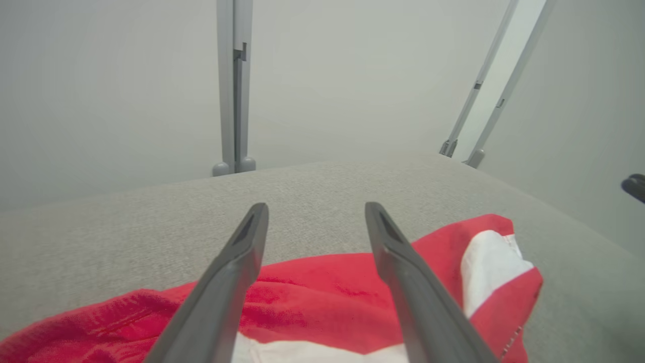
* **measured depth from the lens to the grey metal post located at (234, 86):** 55.3 cm
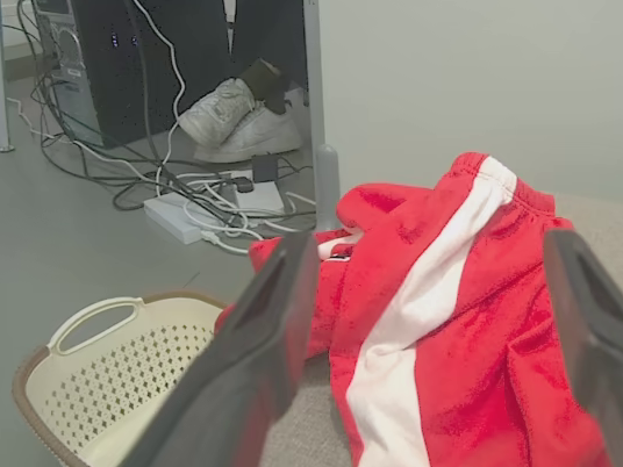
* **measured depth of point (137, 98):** 169.7 cm
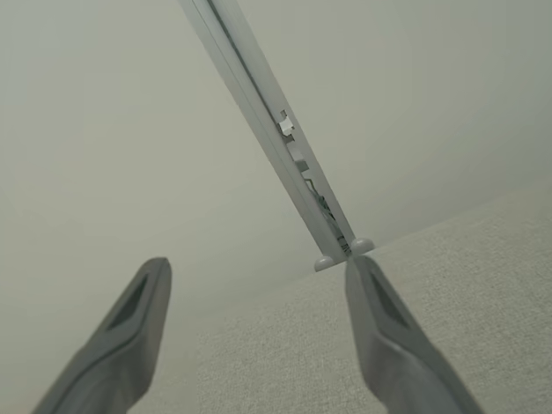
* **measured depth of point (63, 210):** 79.6 cm
